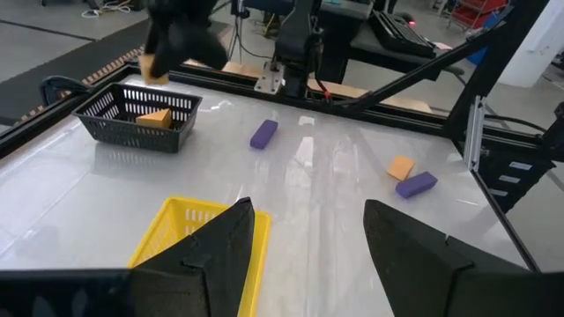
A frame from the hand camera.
To move the block at (419,183) farther from the middle of the picture, which way would it have to go, right or left? Return JSON. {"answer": "right"}
If the camera turned away from the yellow basket at (185,214) by mistake, from which edge of the view would the yellow basket at (185,214) leave, left or right? Return JSON. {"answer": "left"}
If the camera image were accidentally flipped horizontally once, which side of the gripper would the block at (419,183) be on, right or left? Return JSON. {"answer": "left"}
